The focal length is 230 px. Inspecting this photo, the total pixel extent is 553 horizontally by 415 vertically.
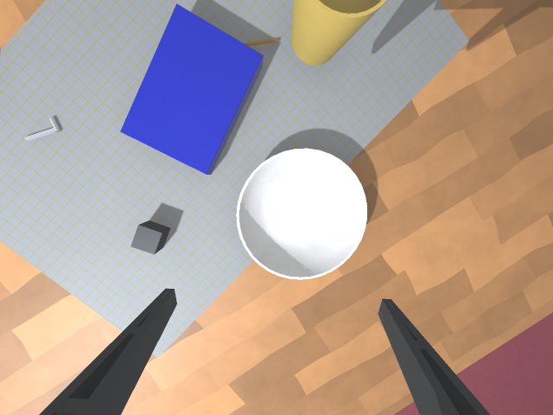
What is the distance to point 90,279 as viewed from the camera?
0.959ft

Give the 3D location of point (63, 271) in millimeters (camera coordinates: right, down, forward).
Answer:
(-268, 80, 288)

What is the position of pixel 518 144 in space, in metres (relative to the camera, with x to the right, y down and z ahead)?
(0.340, -0.088, 0.322)

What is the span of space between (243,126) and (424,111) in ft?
0.787

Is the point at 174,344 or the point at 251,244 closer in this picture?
the point at 251,244

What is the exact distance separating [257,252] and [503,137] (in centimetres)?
37.3

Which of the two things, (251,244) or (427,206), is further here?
(427,206)

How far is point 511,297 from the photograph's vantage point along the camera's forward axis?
35.4cm

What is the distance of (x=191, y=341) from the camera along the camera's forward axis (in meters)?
0.316

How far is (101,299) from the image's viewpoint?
0.297 metres

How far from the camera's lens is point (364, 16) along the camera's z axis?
184 mm

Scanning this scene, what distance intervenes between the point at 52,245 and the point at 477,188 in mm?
567

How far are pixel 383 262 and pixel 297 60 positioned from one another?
290 millimetres

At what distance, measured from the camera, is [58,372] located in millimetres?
304

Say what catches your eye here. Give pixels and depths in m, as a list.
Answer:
- block (150, 237): 0.265 m
- cup (327, 26): 0.197 m
- box (193, 92): 0.247 m
- hex key (45, 132): 0.262 m
- bowl (301, 213): 0.302 m

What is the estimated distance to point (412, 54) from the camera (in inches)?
11.50

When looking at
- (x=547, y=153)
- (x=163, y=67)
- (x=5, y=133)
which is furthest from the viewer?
(x=547, y=153)

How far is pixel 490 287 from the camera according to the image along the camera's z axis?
1.141ft
